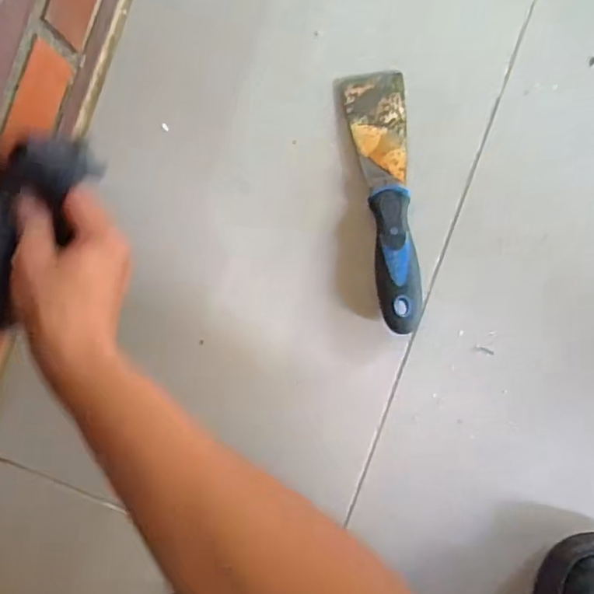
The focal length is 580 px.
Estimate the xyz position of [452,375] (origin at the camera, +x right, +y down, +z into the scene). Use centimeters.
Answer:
(11.9, 6.0, 44.2)

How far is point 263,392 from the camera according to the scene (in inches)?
18.05

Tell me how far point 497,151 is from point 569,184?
5.9 centimetres

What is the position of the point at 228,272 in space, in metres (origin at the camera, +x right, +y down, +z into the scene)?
(-0.054, -0.020, 0.460)

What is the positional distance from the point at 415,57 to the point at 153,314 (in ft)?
0.939

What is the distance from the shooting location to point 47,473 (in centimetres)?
49.3

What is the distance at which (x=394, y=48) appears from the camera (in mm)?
447

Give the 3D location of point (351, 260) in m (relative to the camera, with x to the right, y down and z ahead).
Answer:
(0.043, -0.028, 0.449)

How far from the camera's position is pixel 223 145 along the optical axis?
0.465 meters

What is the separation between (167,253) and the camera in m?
0.460

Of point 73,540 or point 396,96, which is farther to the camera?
point 73,540

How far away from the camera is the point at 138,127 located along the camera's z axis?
46.9cm

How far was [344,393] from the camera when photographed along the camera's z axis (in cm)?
45.4

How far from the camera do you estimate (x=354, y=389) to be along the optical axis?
0.453 meters

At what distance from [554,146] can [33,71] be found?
381 mm

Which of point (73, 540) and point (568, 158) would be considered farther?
point (73, 540)

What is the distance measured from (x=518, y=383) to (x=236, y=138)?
29.4 cm

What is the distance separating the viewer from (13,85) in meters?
0.383

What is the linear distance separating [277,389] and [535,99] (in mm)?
298
